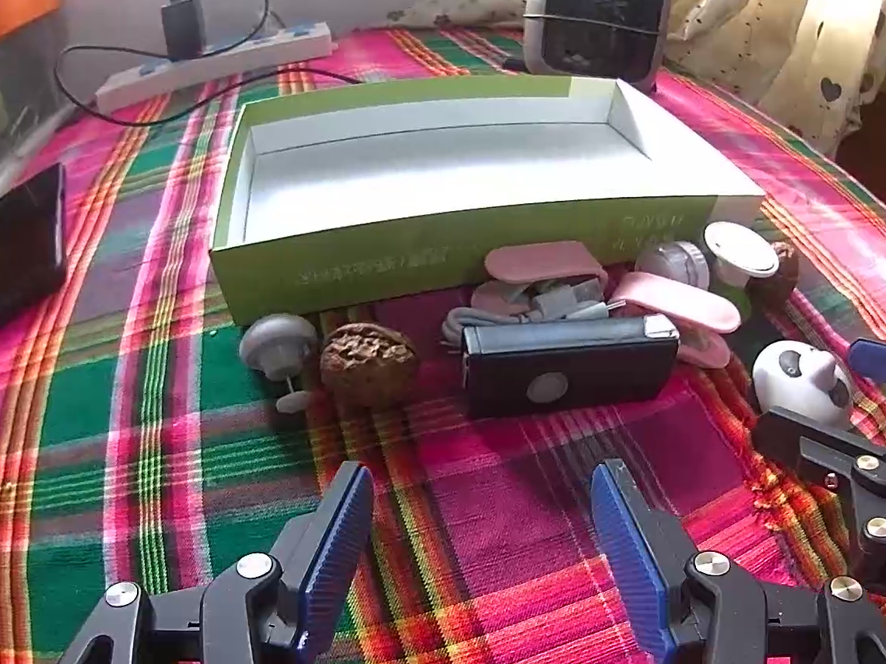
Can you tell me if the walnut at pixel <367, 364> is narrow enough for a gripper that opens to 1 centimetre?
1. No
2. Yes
1.
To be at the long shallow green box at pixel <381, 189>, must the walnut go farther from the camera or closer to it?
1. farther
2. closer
1.
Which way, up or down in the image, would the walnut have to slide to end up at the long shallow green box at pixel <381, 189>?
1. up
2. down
1.
